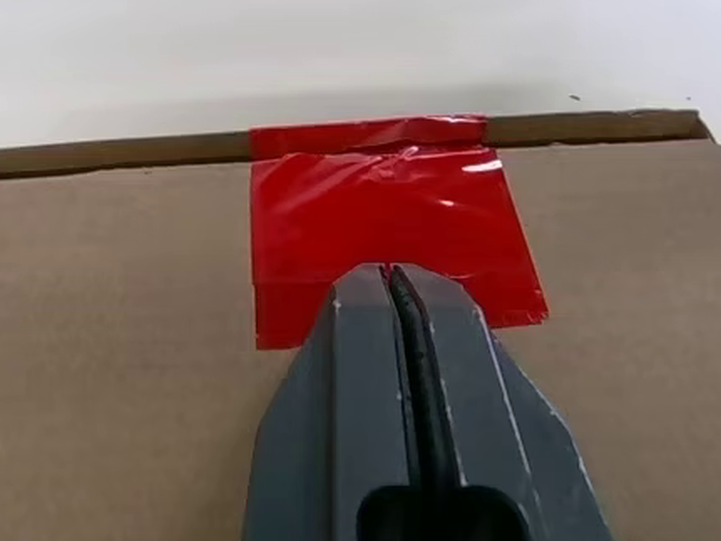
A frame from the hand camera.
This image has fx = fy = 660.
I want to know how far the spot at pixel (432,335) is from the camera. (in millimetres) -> about 71 millimetres
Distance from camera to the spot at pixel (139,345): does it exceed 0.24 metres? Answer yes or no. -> no
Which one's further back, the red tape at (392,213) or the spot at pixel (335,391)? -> the red tape at (392,213)
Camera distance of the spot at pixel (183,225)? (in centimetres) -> about 11.3 centimetres
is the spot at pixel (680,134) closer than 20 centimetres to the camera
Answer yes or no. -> yes
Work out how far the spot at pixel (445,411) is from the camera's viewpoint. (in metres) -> about 0.064 metres
